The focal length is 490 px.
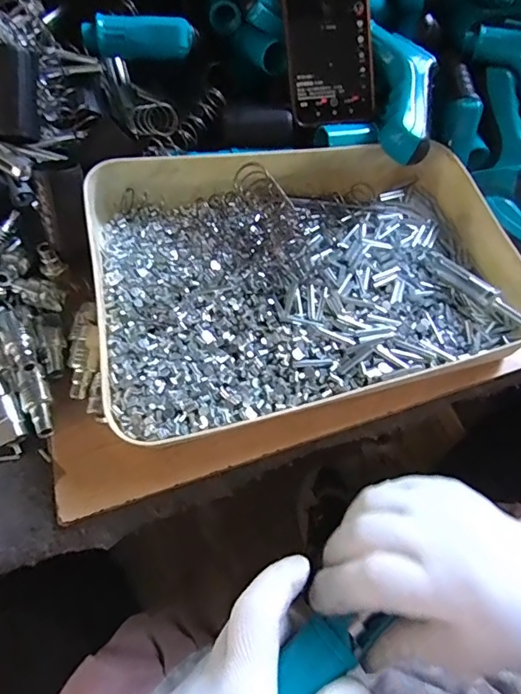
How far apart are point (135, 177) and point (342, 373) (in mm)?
224

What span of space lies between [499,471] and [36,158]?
85.2 cm

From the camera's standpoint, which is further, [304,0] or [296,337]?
[304,0]

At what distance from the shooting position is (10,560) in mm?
321

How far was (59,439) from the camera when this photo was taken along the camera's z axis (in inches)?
13.62

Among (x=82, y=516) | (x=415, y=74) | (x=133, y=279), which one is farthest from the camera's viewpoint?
(x=415, y=74)

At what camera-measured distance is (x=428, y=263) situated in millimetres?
416

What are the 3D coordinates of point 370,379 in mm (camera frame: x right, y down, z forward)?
(75, 21, 333)

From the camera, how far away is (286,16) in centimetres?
38.3

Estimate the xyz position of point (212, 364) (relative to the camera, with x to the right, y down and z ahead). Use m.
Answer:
(-0.032, 0.011, 0.334)

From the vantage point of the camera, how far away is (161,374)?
32.4 cm

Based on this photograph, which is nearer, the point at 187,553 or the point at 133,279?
the point at 133,279

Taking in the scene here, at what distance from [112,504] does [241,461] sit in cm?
8.6

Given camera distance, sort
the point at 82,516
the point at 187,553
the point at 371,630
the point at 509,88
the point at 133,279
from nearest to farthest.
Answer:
the point at 371,630, the point at 82,516, the point at 133,279, the point at 509,88, the point at 187,553

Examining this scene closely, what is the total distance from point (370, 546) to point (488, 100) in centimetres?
42.6

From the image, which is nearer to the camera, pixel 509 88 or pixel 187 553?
pixel 509 88

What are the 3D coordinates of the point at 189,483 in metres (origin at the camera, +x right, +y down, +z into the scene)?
(-0.046, 0.089, 0.339)

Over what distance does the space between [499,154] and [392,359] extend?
0.885 feet

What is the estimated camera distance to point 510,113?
44.8cm

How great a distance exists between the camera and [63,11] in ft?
1.355

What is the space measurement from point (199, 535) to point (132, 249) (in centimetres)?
57.0

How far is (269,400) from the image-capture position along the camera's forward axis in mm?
323

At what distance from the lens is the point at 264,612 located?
246 millimetres
